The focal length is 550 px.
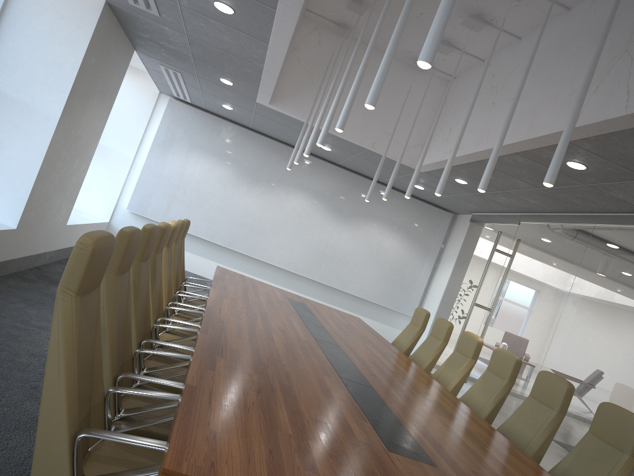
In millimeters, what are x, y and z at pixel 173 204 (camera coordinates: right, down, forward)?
(-2973, -687, 11387)

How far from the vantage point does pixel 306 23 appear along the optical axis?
867 centimetres

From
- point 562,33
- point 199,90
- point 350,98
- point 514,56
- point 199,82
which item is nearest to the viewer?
point 350,98

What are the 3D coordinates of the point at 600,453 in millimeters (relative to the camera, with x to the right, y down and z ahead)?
(1936, 1472, 3745)

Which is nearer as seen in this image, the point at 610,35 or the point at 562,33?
the point at 610,35

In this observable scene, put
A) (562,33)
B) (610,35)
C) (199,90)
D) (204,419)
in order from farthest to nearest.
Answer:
(199,90) → (562,33) → (610,35) → (204,419)

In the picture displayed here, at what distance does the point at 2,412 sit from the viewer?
3.46m

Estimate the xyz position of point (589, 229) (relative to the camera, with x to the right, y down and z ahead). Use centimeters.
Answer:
(382, -12, 769)

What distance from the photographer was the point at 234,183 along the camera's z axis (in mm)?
11556

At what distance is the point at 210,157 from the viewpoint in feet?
37.6

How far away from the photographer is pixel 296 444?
7.45ft

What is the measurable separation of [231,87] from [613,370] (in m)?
6.50

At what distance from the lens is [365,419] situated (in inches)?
119

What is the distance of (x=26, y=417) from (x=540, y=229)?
7.77 metres

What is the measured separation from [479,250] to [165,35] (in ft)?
22.6

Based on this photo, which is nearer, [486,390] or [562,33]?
[486,390]

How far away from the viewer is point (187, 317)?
20.0 ft

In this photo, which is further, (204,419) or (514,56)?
(514,56)

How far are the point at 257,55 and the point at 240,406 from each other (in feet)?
16.0

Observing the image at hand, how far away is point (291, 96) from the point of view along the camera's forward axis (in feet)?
28.5

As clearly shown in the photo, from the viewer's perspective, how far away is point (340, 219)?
470 inches

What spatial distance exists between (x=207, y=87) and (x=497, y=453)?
7.55 m

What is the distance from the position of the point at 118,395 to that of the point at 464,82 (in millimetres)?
7036
